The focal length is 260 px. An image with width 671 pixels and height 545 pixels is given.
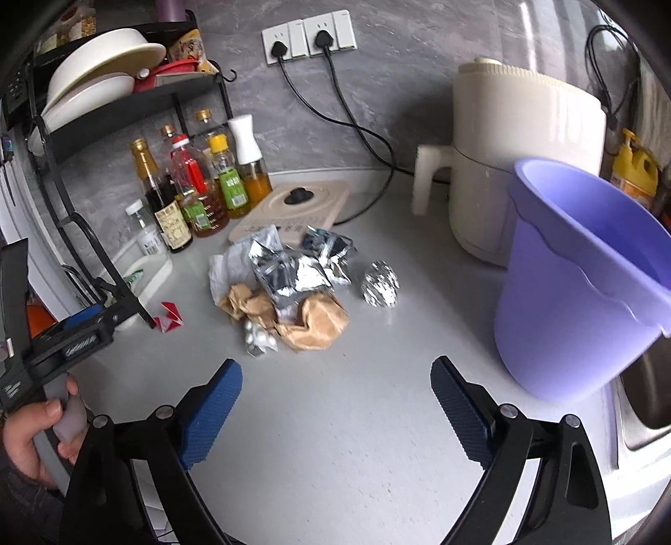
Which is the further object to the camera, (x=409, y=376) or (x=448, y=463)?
(x=409, y=376)

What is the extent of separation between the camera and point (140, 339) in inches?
11.61

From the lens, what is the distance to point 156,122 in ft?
1.306

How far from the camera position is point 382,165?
466 millimetres

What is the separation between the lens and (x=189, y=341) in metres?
0.282

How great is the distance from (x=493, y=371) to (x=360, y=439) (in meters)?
0.139

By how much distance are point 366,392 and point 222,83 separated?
0.609 meters

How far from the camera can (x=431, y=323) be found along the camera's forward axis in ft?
0.841

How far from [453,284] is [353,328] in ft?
0.444

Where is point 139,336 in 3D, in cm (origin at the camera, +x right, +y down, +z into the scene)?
(-29.4, 7.4, 29.9)

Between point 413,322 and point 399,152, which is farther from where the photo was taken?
point 399,152

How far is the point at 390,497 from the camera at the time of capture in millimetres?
143

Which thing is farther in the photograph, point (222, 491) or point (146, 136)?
point (146, 136)

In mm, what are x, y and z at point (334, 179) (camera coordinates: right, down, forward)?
(-2, -225, 504)

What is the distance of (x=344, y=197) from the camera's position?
449mm

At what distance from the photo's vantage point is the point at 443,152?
0.962ft

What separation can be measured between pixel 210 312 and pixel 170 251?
0.857 ft
